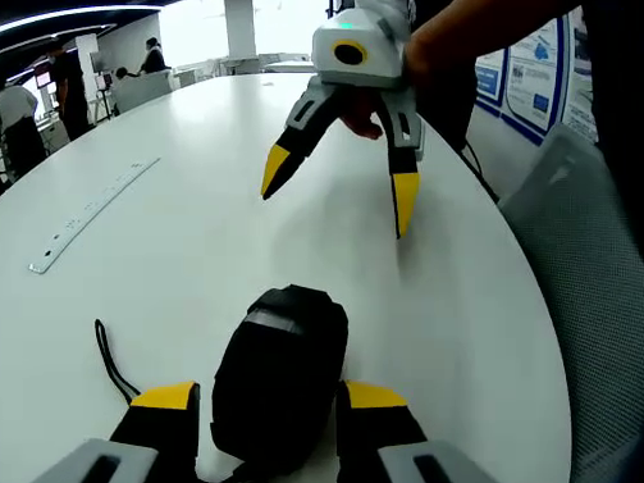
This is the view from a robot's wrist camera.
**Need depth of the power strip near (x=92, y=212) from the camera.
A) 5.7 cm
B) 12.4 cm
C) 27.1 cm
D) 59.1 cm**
C

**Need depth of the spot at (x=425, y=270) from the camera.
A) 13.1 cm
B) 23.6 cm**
B

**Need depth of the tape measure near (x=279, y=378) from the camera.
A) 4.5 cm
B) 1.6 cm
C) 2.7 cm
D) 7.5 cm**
D

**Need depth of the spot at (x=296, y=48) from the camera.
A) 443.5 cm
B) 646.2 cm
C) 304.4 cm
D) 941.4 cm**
A

